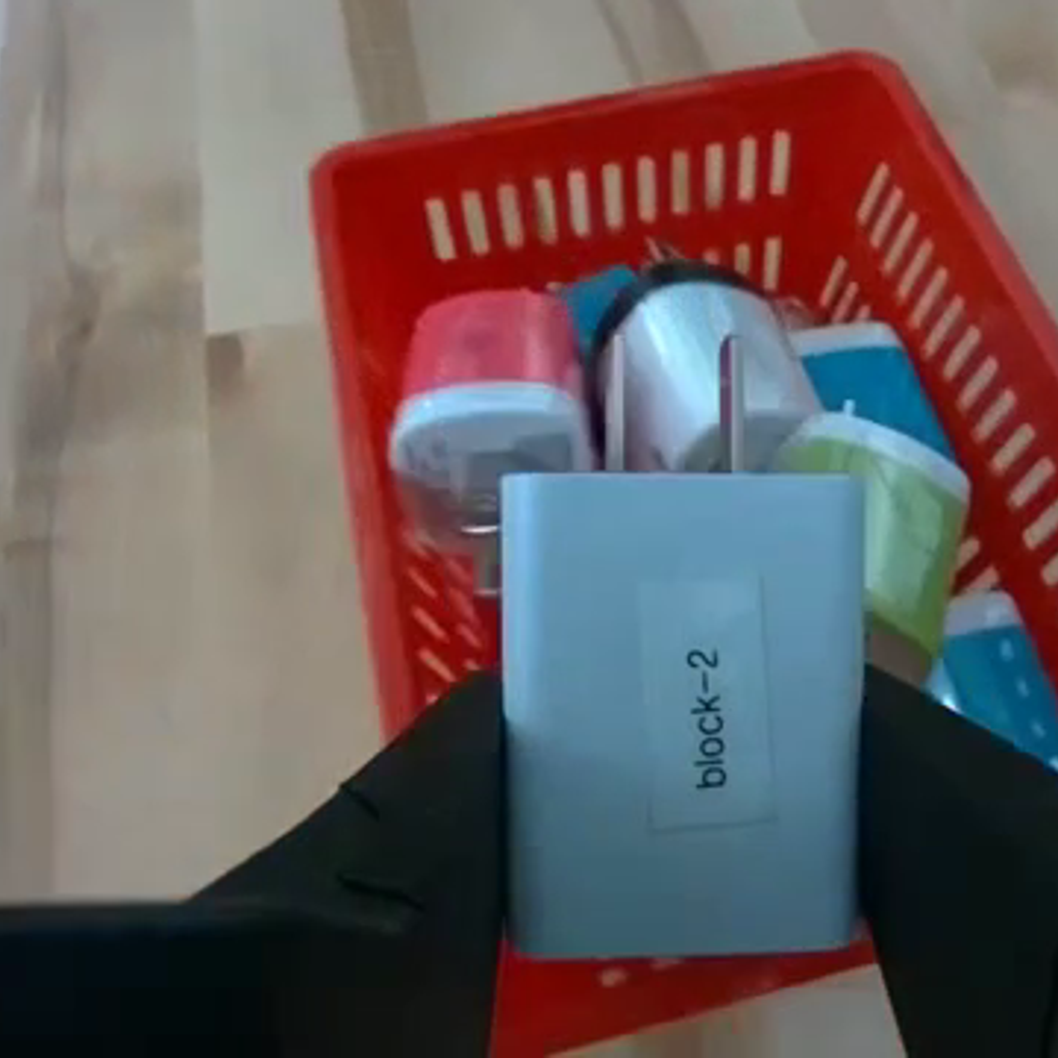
Input: Of the two sideways gaps around the red tray at 777,166, is the gap to the left border the larger one?
Output: yes
Input: If the red tray at 777,166 were pushed directly away from the centre of the photo, which way would it move in the image, left or right?
Output: right
